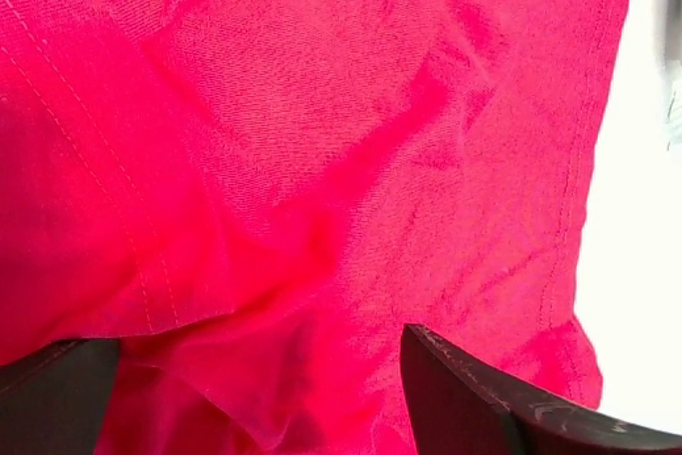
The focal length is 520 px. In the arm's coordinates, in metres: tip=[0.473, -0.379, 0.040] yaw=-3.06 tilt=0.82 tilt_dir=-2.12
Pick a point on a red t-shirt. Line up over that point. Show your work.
Red t-shirt: pixel (296, 218)
Where the gripper would land: (234, 322)
Error right in the picture ≈ 0.025 m
Error up in the picture ≈ 0.030 m
Picture right, in the arm's axes = (cos(yaw), sin(yaw)) = (cos(-3.06), sin(-3.06)) = (-0.997, -0.082)
Picture up, in the arm's axes = (-sin(yaw), cos(yaw)) = (0.082, -0.997)
Move = error right × picture right + error up × picture up = 0.025 × (-0.997, -0.082) + 0.030 × (0.082, -0.997) = (-0.022, -0.032) m
Target = tip + move = (0.473, -0.379) + (-0.022, -0.032) = (0.451, -0.411) m
Distance to move = √((-0.022)² + (-0.032)²) = 0.039 m
Lined up before moving (within 0.02 m)? 0.039 ≥ 0.02, so no
